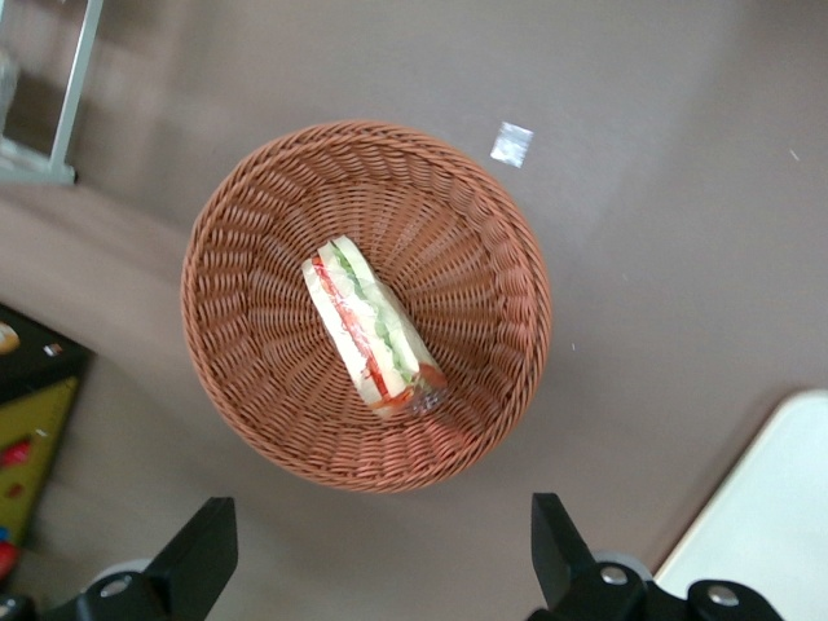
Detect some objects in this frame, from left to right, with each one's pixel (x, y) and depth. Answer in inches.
light blue metal frame: [18, 163]; 16.9 in
black and yellow box: [42, 369]; 16.8 in
wrapped sandwich: [386, 360]; 13.2 in
brown wicker basket: [468, 269]; 16.3 in
white board: [765, 529]; 17.4 in

